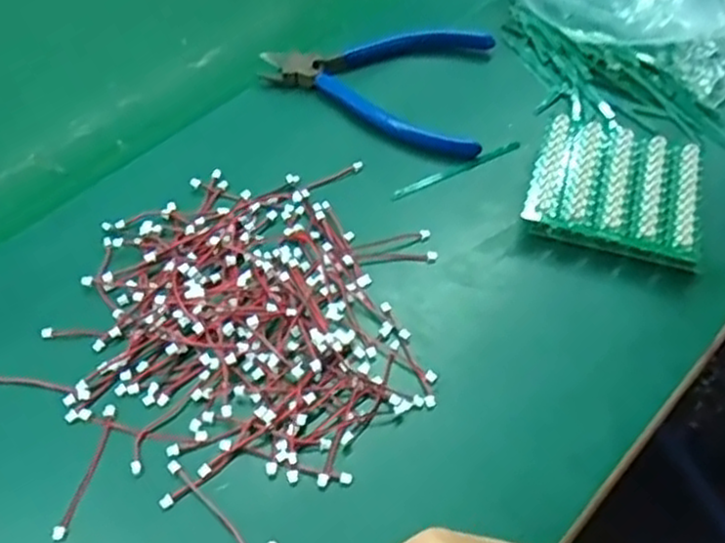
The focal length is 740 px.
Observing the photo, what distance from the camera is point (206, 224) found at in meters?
0.386

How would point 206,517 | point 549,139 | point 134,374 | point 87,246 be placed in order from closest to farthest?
point 206,517
point 134,374
point 87,246
point 549,139

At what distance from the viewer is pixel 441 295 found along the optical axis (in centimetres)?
36.8

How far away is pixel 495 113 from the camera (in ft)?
1.492

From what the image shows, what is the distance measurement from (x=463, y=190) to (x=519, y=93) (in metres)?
0.097

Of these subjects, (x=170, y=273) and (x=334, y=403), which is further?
(x=170, y=273)

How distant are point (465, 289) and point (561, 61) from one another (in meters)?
0.192

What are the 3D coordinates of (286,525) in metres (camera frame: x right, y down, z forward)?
(-0.031, 0.104, 0.301)

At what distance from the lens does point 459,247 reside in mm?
386

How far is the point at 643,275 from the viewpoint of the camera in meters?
0.380

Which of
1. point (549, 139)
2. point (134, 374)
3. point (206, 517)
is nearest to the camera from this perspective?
point (206, 517)

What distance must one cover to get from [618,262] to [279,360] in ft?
0.605

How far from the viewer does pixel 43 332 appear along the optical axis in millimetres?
347

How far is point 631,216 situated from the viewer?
0.378 m

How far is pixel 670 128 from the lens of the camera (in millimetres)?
449

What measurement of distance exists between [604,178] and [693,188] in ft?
0.152

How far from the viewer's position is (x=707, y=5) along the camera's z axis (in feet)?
1.536

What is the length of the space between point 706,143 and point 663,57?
7.0 cm

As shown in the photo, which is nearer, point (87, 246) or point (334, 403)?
point (334, 403)

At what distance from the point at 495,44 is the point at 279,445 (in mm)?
310

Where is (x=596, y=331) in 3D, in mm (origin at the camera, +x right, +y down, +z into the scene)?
(114, 29, 359)

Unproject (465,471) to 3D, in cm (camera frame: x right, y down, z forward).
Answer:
(4.5, 8.6, 31.8)

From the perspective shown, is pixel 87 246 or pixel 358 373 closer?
pixel 358 373
